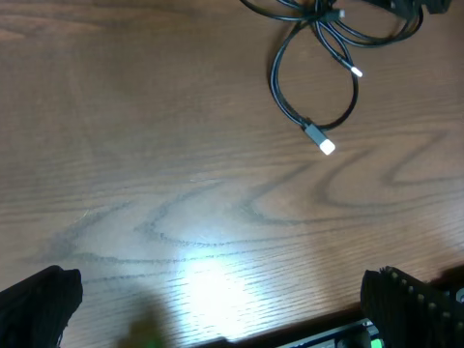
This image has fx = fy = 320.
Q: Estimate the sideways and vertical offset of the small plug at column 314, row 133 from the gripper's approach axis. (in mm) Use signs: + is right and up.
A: 108, -49
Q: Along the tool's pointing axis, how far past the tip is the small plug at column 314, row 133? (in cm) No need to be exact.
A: 29
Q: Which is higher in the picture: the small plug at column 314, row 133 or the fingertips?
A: the small plug at column 314, row 133
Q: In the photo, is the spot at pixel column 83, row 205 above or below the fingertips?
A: above
